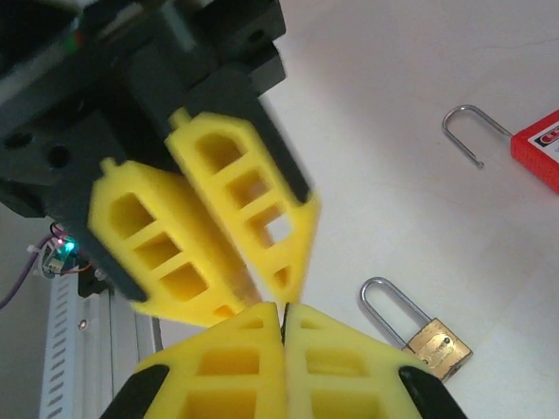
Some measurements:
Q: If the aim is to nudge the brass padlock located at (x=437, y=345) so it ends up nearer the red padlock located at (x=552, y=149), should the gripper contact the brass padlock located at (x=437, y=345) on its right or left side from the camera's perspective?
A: left
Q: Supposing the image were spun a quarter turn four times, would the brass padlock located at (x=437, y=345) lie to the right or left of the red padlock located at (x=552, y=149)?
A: left
